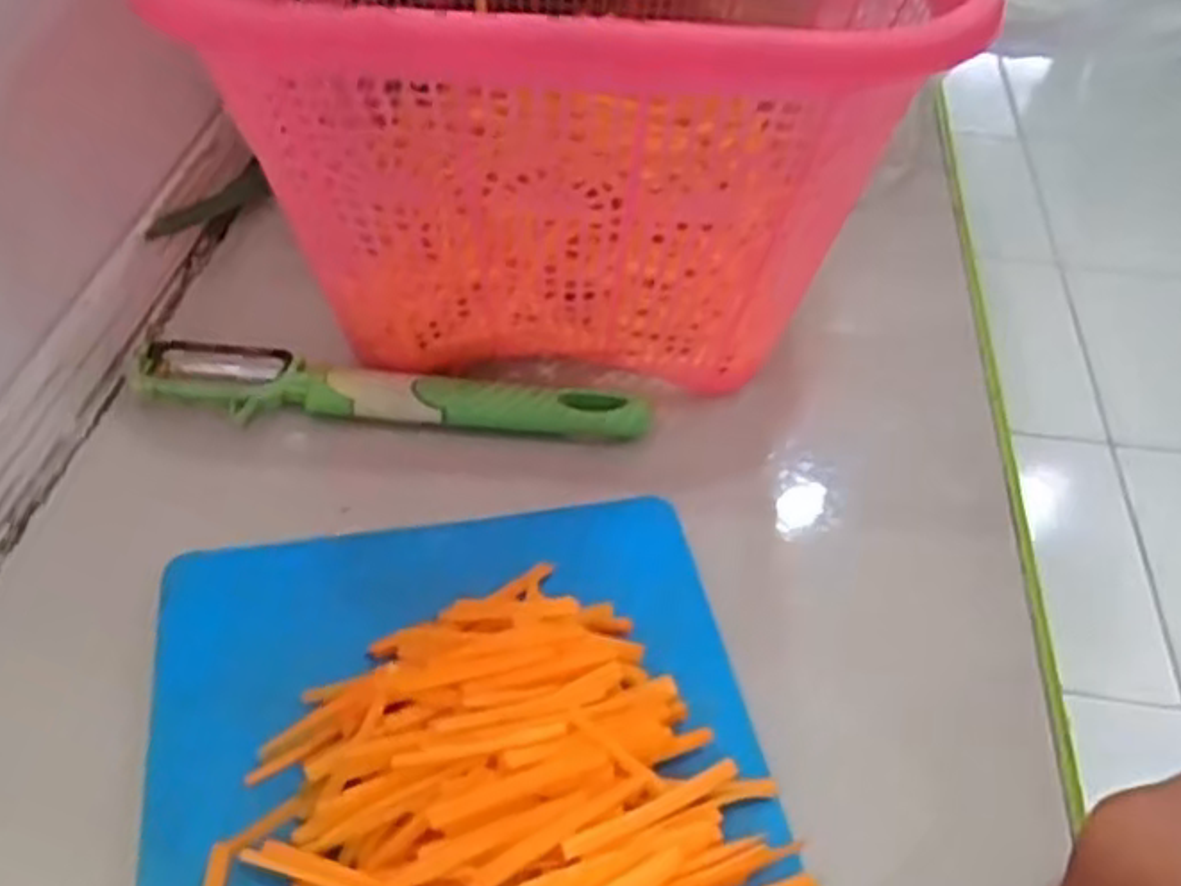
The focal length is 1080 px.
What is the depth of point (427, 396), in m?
0.351
